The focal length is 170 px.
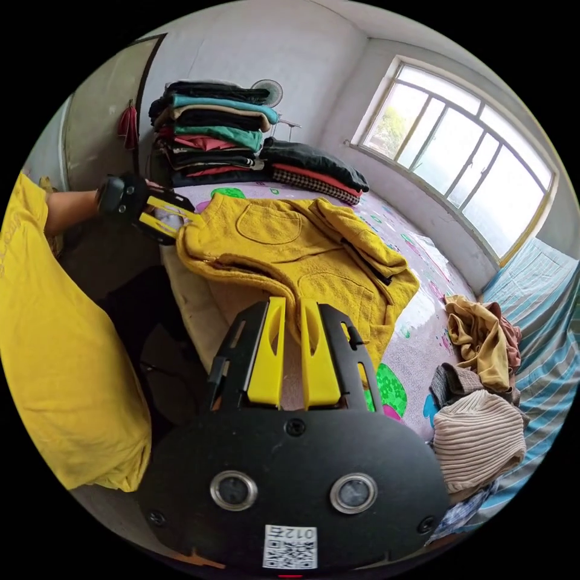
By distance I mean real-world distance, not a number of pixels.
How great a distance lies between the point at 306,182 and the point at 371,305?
0.72 metres

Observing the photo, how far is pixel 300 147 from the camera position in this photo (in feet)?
2.14

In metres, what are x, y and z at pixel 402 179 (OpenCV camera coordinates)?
(1.308, -1.349, 1.434)

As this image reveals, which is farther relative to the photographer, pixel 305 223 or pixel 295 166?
pixel 295 166

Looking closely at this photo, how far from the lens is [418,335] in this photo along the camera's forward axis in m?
0.42

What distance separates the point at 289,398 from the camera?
224mm

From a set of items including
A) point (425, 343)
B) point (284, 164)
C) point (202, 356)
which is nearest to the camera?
point (202, 356)

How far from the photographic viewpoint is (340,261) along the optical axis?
45.2 cm

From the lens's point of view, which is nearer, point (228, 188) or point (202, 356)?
point (202, 356)

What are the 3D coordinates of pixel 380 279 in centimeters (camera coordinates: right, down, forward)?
(26.6, -4.7, 45.5)

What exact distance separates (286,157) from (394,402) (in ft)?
3.09

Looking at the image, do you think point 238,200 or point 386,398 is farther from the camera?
point 238,200

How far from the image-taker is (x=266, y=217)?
46.4 centimetres

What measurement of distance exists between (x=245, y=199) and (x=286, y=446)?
1.801 ft

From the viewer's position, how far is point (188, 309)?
25.6cm

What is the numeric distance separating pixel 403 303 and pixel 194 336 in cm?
52.0

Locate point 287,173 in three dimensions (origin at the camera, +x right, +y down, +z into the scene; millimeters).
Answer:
(-8, -598, 705)

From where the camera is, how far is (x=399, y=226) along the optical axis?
1133mm

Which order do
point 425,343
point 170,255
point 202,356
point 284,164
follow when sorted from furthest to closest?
point 284,164 > point 425,343 > point 170,255 > point 202,356

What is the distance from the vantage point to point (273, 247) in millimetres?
383

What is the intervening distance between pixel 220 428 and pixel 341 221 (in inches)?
19.90

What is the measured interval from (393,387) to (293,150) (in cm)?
96.2

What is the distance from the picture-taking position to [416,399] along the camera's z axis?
11.43 inches
